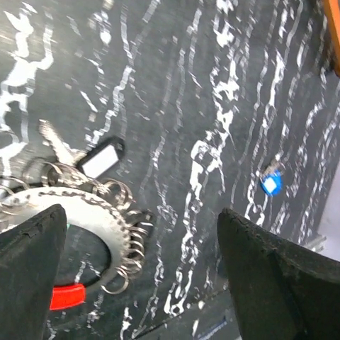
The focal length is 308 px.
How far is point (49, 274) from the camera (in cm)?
12.0
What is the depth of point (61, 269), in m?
0.23
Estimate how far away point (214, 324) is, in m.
0.47
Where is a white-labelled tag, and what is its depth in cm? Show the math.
Location: (102, 157)
Edge pixels: (84, 173), (123, 140)
Size in pixels = sqrt((123 - 84)^2 + (173 - 140)^2) = 51 px
Physical size: about 4.0 cm
Depth = focal length * physical size / size in pixels = 308 * 4.0 / 51 = 24.2 cm
